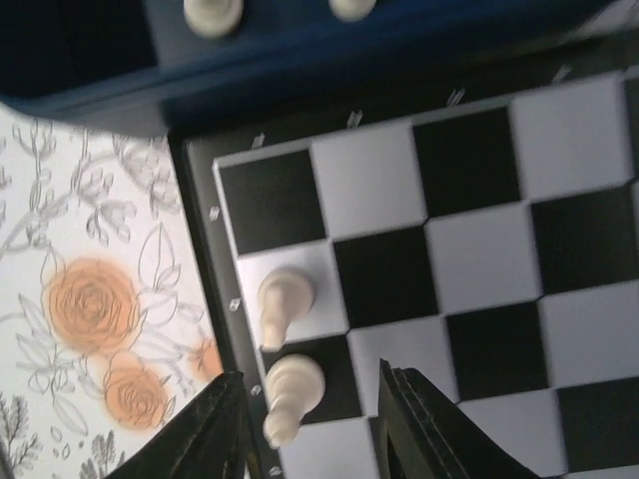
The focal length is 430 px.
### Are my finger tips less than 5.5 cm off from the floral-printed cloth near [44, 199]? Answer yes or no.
No

